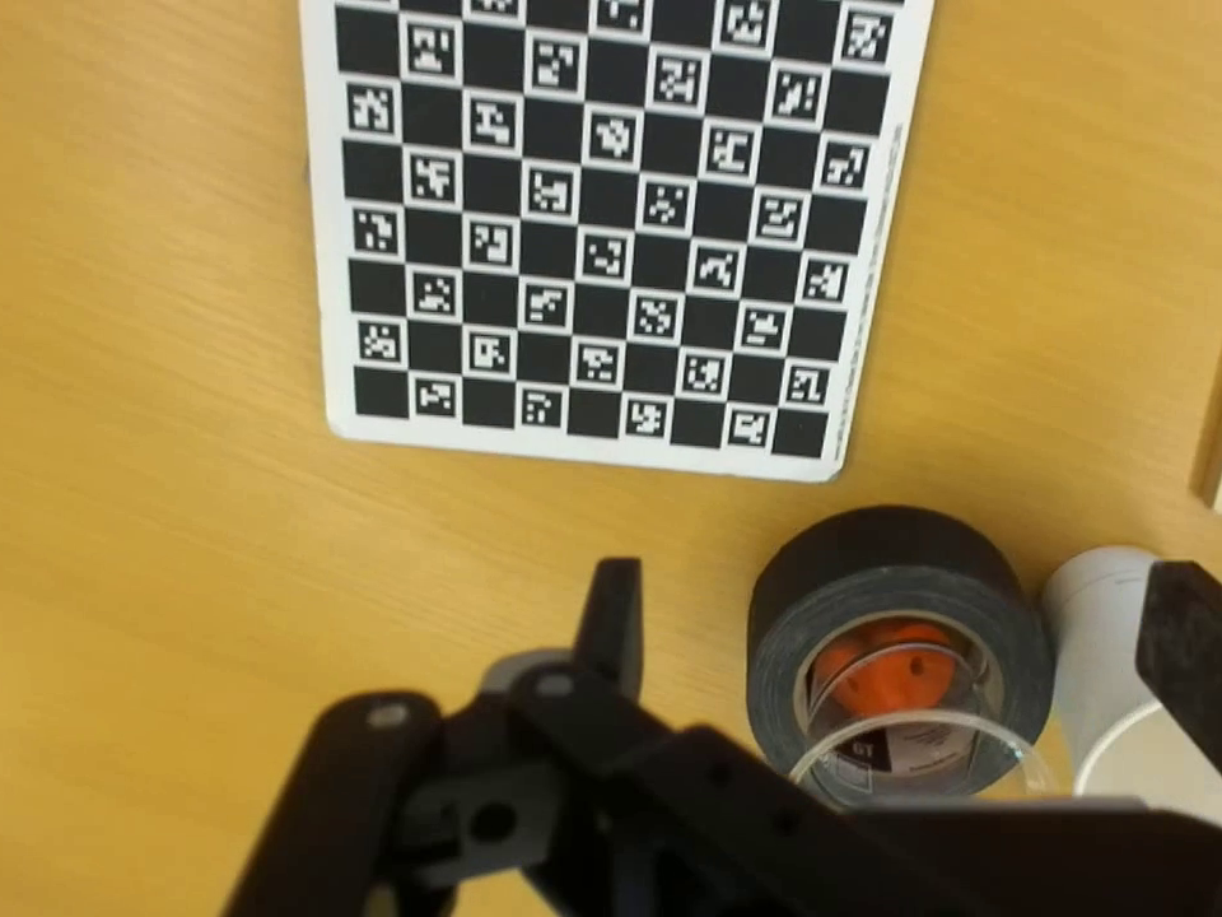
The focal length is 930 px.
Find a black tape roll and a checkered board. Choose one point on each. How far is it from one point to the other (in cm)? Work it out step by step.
Black tape roll: pixel (887, 562), depth ≈ 34.4 cm
Checkered board: pixel (610, 163), depth ≈ 31.8 cm
Gap across the image ≈ 17.0 cm
Depth gap = 34.4 - 31.8 = 2.6 cm
Distance = √(gap across the image² + depth gap²) = √(17.0² + 2.6²) = 17.2 cm
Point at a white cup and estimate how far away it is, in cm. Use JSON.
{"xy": [1137, 755], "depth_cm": 32.9}
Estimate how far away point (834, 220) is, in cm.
32.8
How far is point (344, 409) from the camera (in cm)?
35.5
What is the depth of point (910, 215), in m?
0.333
